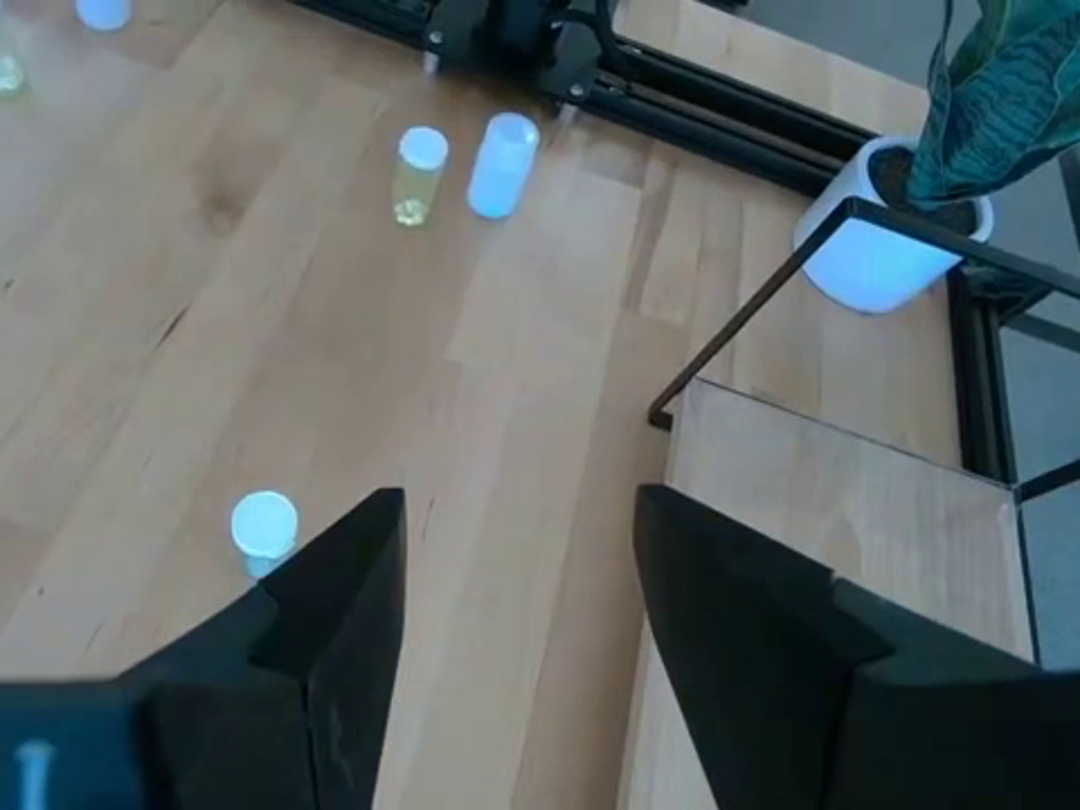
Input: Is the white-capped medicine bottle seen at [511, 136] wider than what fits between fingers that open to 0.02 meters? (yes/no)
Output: yes
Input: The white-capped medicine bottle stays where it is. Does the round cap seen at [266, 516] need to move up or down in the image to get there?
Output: up
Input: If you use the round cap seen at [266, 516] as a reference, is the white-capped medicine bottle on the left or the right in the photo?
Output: right
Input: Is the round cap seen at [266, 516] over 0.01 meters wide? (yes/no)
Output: yes
